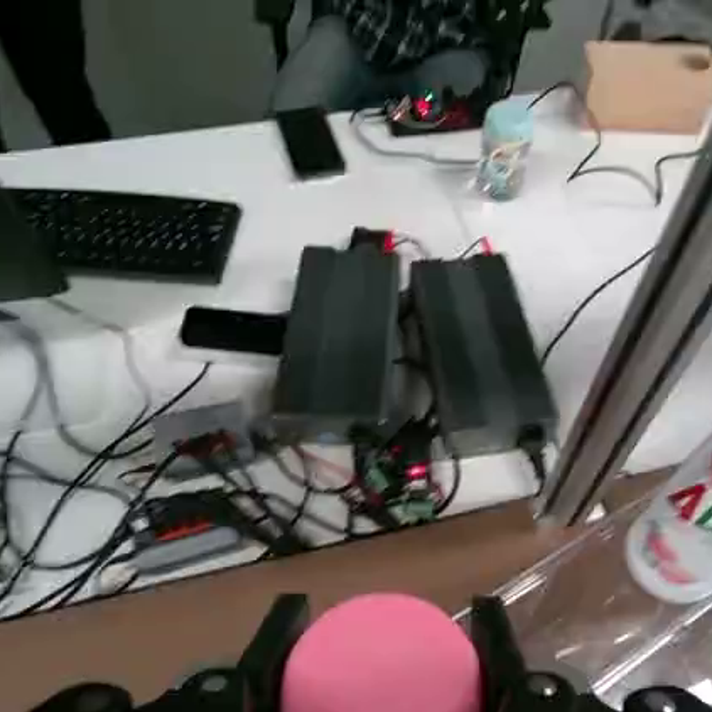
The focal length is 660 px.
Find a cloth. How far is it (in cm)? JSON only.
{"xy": [397, 32], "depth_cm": 130.7}
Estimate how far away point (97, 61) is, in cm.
217.0
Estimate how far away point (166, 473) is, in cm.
65.7
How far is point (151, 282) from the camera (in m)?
0.815
